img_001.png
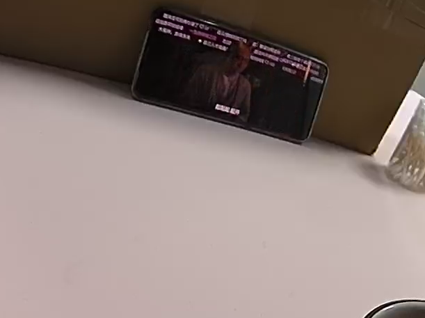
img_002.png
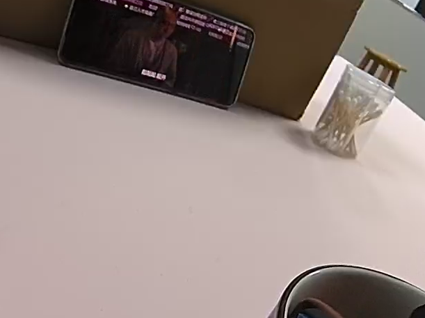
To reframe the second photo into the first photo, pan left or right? left
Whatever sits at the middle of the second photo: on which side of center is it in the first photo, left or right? right
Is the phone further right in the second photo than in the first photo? no
